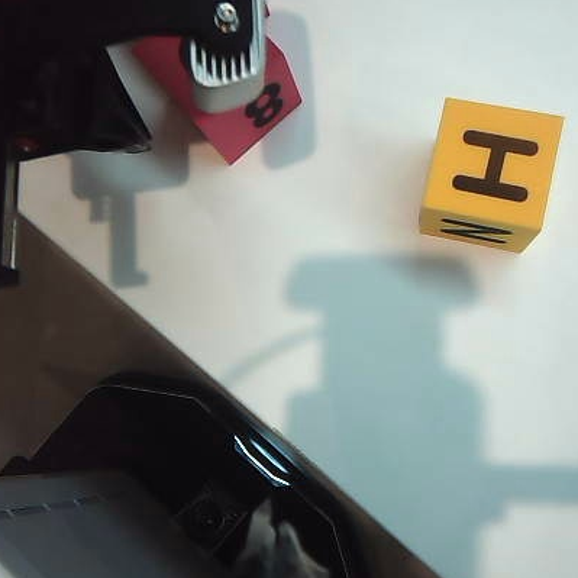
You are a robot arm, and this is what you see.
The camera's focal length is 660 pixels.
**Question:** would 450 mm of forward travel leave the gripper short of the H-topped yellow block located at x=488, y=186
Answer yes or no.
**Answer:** No

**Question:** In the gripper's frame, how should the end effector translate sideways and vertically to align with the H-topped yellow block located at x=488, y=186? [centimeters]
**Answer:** 6.7 cm to the right; 2.3 cm down

